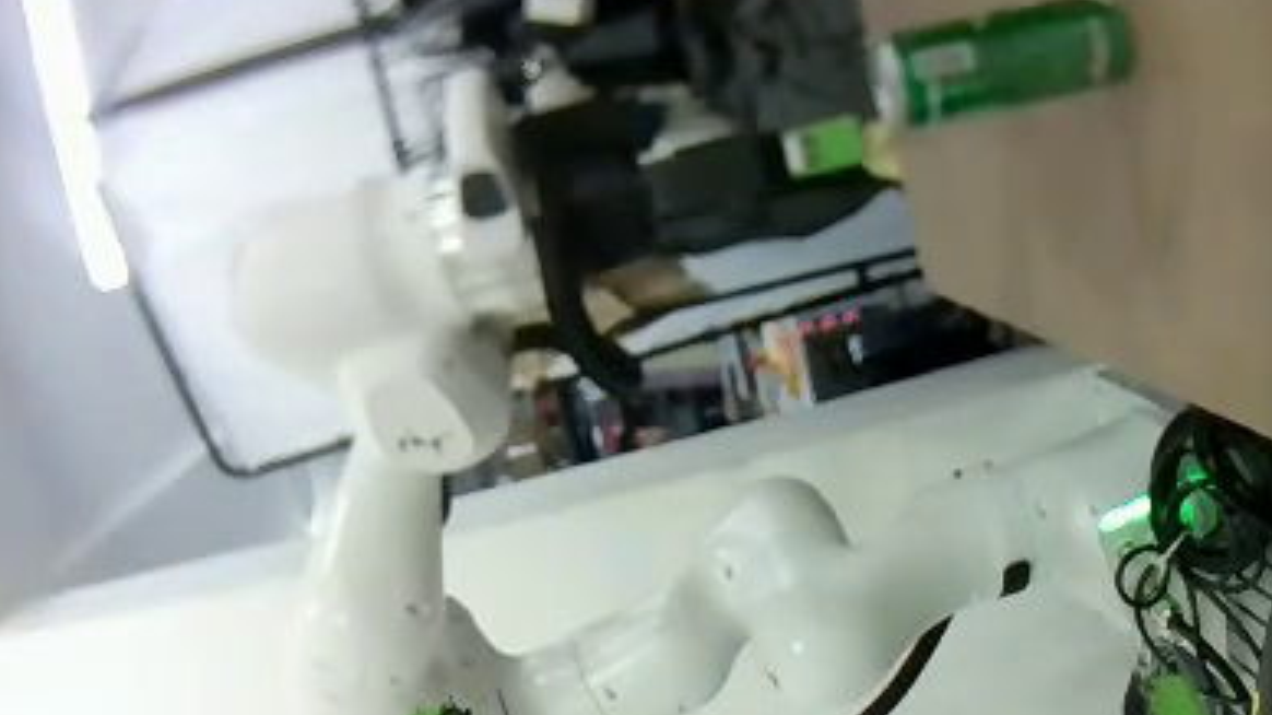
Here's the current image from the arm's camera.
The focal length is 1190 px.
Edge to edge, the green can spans 49 millimeters.
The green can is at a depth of 589 millimeters.
